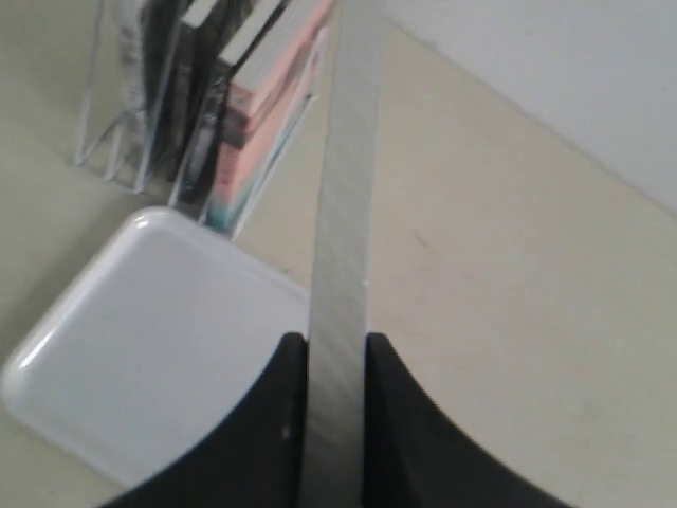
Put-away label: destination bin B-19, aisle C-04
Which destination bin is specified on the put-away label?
Bin B-19
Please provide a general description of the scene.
A beige surface holds a white tray with rounded corners, and beside it is a wire rack containing several book-like items. A pale wall or panel is visible at the upper right. Black gripper fingers and a long grey strip extend across the foreground.
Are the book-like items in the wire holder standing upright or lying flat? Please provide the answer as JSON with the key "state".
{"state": "upright"}
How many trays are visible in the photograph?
One tray is visible.
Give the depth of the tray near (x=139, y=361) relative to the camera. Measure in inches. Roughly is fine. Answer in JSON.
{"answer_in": 17}
